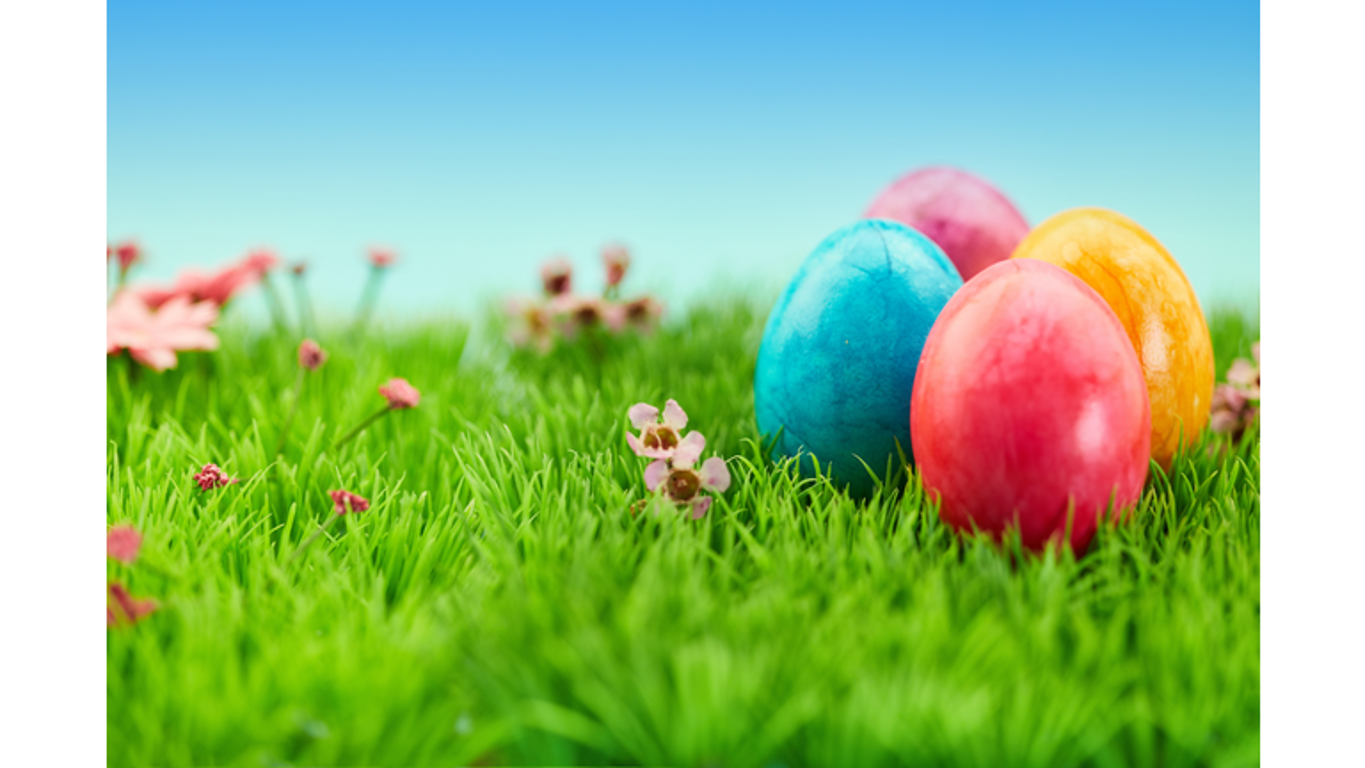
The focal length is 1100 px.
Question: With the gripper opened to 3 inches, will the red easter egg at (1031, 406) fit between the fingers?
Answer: yes

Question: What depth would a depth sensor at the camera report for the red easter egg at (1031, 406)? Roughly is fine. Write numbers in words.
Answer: eight inches

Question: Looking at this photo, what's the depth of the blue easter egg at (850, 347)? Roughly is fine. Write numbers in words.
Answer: nine inches

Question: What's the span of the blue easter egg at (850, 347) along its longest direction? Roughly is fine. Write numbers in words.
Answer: two inches

